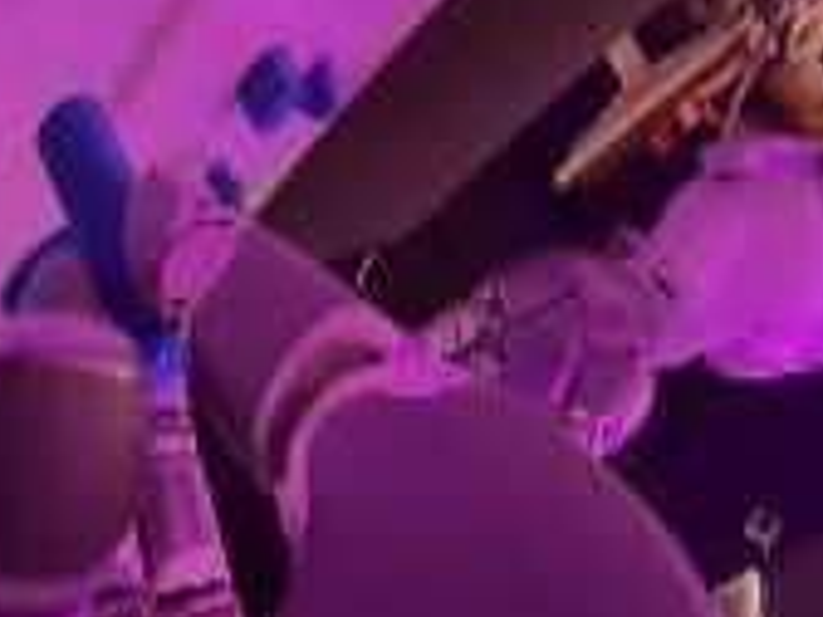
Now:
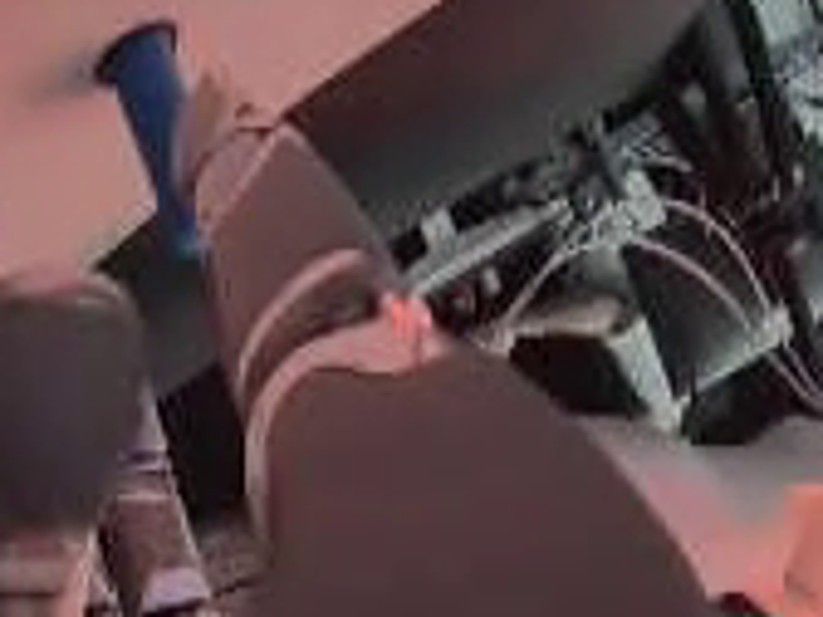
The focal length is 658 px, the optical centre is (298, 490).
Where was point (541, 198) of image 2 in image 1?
[728, 15]
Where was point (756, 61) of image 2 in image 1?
out of view
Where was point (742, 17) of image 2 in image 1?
out of view
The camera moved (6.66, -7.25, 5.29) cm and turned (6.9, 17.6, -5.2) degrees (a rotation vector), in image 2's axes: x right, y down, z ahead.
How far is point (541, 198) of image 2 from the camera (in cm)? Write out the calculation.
Match in image 1: (728, 15)
Lens distortion: too large to triangulate
Depth by eye ≈ 142.2 cm
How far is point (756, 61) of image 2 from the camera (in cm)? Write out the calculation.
Match in image 1: out of view, so can't triangulate
Depth by eye ≈ 47.1 cm
